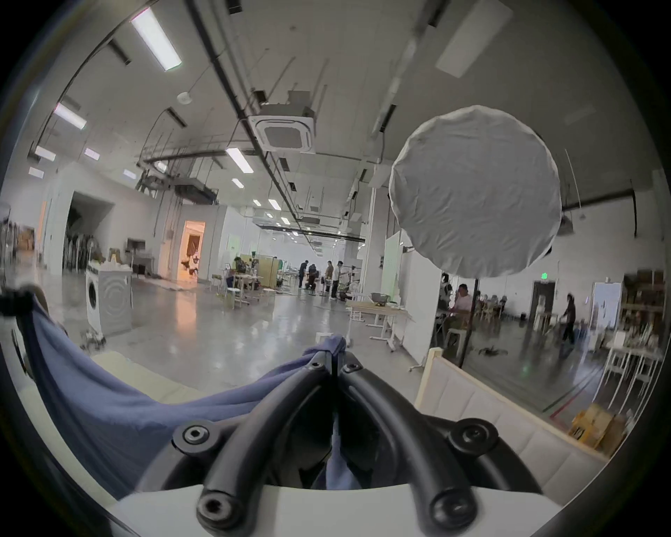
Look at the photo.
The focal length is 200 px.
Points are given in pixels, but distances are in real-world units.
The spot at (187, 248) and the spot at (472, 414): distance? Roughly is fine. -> Best guess: 28 feet.
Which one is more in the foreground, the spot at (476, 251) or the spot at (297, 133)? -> The spot at (476, 251) is in front.
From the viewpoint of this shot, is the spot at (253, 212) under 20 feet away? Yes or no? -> No.
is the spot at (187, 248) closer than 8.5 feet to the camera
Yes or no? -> No.
